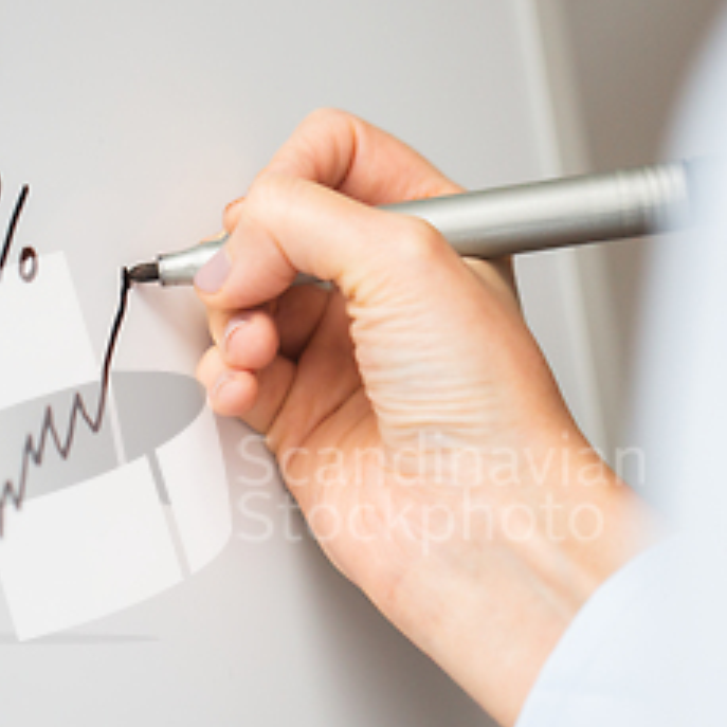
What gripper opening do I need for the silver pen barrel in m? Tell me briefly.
The estimated width of the silver pen barrel is 0.012 meters.
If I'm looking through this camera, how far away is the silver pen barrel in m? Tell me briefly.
The silver pen barrel sits 0.218 meters from the camera.
